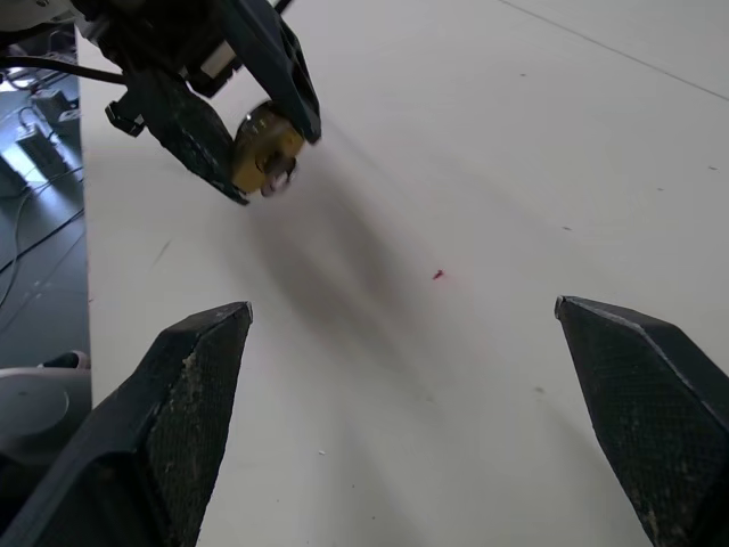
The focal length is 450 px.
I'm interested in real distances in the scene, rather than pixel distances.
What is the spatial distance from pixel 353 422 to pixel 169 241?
0.16 meters

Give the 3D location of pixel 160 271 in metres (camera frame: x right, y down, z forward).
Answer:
(-0.112, -0.002, 0.250)

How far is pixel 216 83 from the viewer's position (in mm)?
182

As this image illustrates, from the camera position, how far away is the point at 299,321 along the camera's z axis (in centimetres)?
21.5

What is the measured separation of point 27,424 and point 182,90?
0.31 metres

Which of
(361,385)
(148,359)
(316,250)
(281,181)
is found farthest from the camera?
(316,250)

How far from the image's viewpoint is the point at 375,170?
0.915 feet

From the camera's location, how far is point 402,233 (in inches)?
9.56

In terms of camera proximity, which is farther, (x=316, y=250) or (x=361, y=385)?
(x=316, y=250)

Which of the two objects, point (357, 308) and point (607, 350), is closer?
point (607, 350)

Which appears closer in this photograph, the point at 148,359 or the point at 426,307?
the point at 148,359

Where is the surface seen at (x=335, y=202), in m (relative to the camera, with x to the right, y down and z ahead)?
(-0.015, -0.042, 0.265)

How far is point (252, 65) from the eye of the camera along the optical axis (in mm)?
133

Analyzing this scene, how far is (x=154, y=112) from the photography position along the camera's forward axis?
0.533 feet

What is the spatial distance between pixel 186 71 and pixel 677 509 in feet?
0.62

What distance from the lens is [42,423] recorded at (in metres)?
0.34

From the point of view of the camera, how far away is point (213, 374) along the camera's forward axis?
0.08m

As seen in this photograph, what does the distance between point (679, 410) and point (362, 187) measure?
0.22 meters

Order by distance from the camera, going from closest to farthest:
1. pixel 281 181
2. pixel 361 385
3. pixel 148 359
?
1. pixel 148 359
2. pixel 281 181
3. pixel 361 385

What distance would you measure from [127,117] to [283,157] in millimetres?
88

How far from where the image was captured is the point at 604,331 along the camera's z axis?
0.274ft

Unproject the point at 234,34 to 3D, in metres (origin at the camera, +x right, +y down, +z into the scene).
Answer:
(-0.037, -0.071, 0.131)

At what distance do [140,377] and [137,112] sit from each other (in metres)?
0.14
